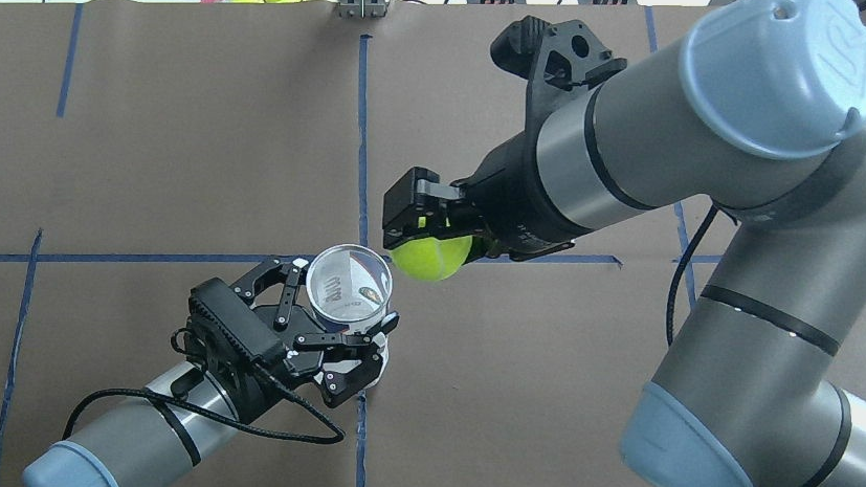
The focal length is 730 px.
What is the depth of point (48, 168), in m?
0.937
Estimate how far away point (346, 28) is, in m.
1.023
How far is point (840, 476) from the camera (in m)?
0.387
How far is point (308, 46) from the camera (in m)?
1.016
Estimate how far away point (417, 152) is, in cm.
95.2
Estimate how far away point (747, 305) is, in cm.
37.8
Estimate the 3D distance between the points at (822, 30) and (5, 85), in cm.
98.9
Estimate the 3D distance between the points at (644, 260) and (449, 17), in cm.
44.3
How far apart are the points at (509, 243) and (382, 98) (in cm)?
57.9
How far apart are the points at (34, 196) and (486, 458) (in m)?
0.646
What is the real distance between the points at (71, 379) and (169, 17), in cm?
53.5
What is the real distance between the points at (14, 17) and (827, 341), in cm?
108.7
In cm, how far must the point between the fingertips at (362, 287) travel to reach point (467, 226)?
19.8
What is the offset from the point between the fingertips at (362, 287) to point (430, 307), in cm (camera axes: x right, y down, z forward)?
7.7, 0.8, 19.4
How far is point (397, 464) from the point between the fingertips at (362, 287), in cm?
22.6
